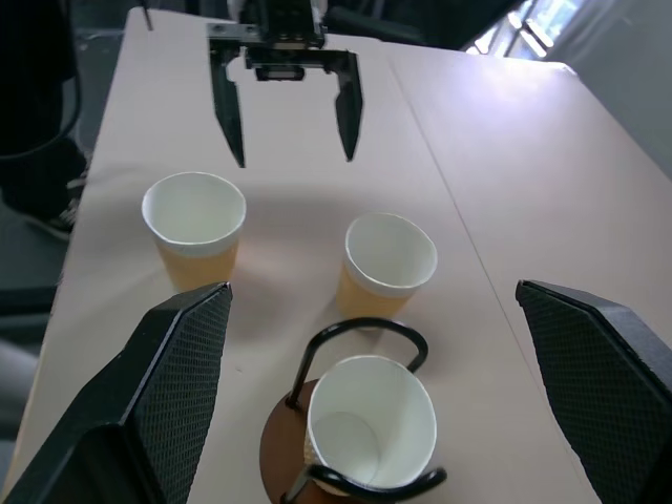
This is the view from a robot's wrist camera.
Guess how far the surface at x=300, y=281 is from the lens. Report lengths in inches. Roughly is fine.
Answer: Around 15 inches
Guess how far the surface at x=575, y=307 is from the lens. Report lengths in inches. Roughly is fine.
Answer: Around 3 inches
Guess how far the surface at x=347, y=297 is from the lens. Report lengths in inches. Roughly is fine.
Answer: Around 14 inches
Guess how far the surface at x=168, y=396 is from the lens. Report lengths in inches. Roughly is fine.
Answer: Around 3 inches
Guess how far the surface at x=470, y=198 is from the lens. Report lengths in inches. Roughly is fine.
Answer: Around 20 inches
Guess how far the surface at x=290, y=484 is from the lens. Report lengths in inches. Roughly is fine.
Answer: Around 10 inches
